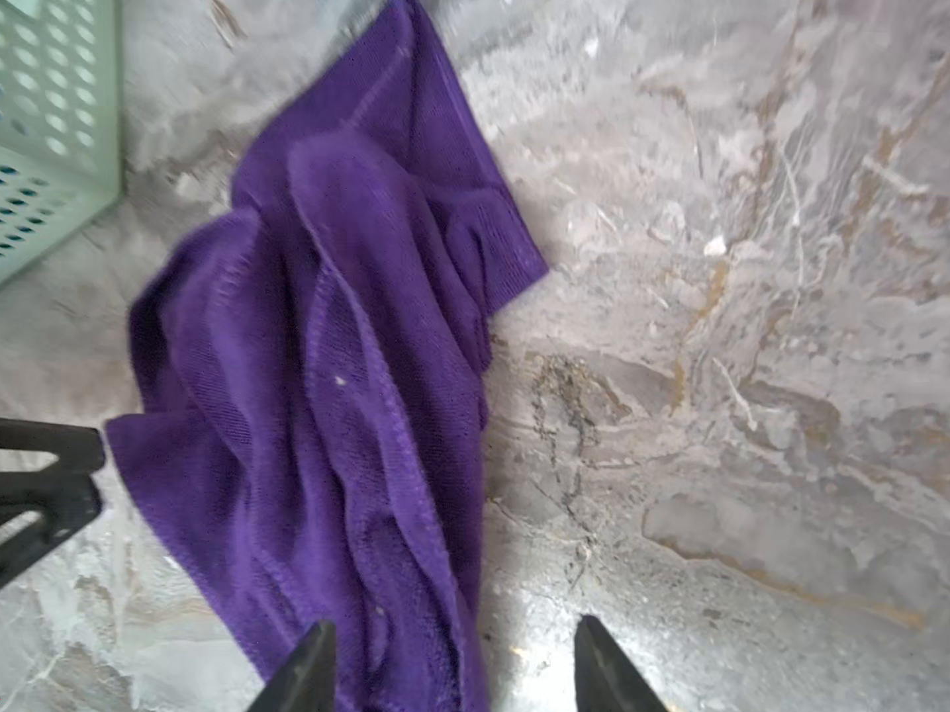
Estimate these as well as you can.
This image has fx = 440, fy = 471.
1. With the camera turning leftward, would whatever is at the centre of the current view leave the shot later or earlier than the towel near [296, 456]?
earlier
2. Does the part of the teal basket near [14, 175] lie within pixel columns 0 to width / 2?
yes
3. To hold on to the teal basket near [14, 175] for as long as possible while panning, which way should the camera go, right or left?
left
